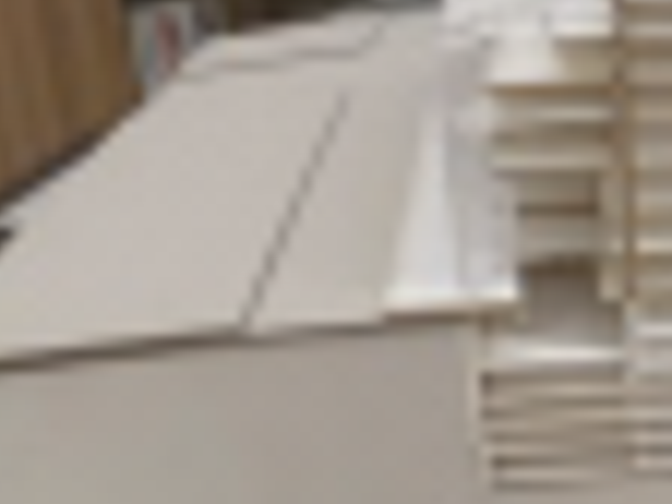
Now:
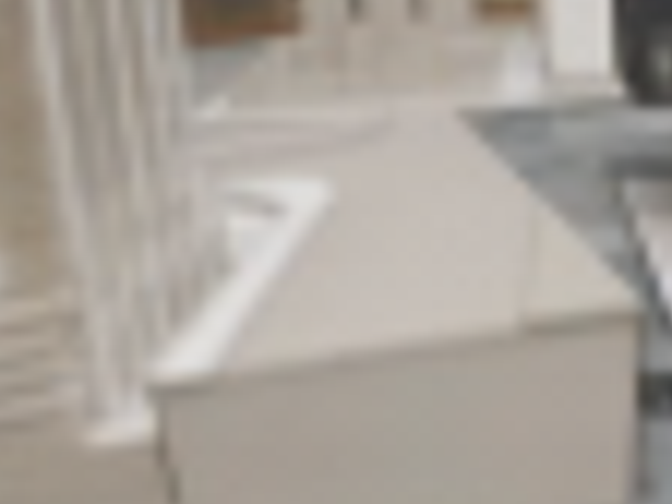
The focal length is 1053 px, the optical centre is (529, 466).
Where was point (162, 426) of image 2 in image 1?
out of view
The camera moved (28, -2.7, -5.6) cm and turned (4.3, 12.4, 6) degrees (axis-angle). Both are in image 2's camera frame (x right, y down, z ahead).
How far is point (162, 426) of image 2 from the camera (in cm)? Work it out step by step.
In image 1: out of view, so can't triangulate
Estimated depth: about 33.2 cm
